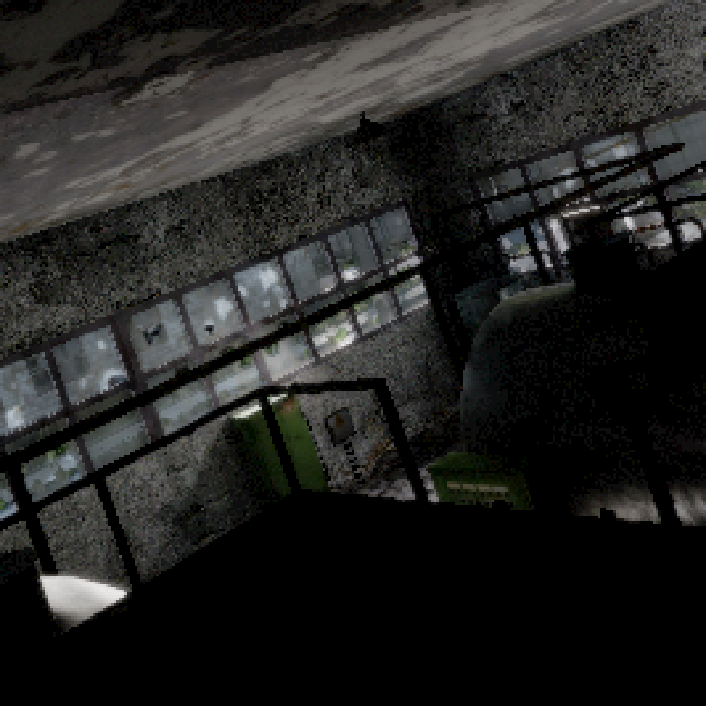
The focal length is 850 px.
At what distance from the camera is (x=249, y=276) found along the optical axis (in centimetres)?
4540

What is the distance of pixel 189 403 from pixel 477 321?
17.3 m

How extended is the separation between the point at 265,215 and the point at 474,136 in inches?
208

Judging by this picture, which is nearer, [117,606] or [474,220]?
[117,606]

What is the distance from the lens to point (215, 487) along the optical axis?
1576cm

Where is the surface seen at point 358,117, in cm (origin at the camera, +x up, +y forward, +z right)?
(423, 1504, 5)

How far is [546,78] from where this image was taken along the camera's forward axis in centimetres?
1742

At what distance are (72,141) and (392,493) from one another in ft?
39.2

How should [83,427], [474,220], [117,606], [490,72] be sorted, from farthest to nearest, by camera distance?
[474,220] > [490,72] > [83,427] > [117,606]

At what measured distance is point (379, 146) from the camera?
19335 mm

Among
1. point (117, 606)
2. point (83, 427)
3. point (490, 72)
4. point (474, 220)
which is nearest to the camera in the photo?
point (117, 606)

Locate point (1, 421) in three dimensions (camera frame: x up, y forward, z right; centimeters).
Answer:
(-310, 3588, -1552)

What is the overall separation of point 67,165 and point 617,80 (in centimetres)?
1223

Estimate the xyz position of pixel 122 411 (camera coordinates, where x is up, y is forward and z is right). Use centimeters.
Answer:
(-57, 814, -226)

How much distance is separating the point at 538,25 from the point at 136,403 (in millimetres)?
7032

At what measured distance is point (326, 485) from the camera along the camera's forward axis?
16.9 metres

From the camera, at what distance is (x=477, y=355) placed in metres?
10.8

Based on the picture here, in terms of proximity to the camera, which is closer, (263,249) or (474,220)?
(263,249)

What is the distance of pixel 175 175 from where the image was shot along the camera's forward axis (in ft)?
42.5

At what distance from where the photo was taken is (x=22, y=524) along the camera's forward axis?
13.3 meters

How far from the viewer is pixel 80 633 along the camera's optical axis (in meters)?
4.72

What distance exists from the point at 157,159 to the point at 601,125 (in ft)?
33.9
